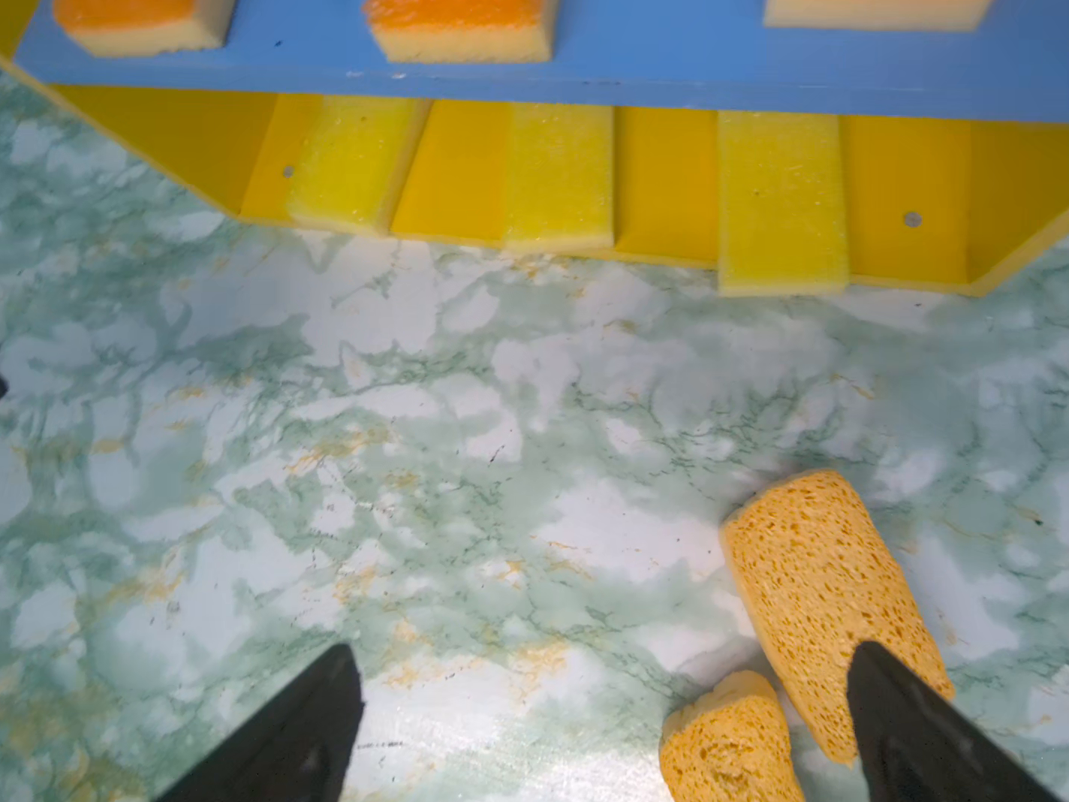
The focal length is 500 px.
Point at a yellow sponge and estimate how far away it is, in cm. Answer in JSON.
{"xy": [780, 152], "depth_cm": 30.1}
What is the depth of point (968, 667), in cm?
25.7
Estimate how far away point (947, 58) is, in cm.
17.9
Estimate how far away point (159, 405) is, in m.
0.359
